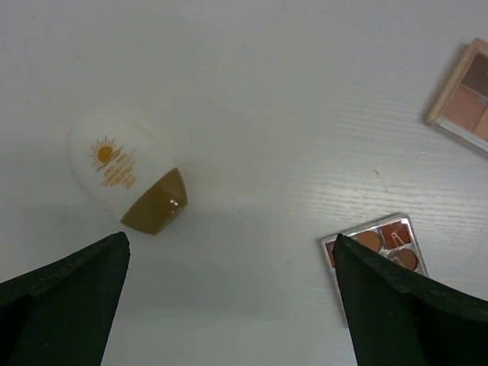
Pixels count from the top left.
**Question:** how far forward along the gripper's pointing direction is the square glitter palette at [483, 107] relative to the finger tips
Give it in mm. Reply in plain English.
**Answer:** Along where the gripper points, the separation between its tips and the square glitter palette at [483, 107] is 130 mm.

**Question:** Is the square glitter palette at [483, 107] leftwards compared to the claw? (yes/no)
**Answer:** No.

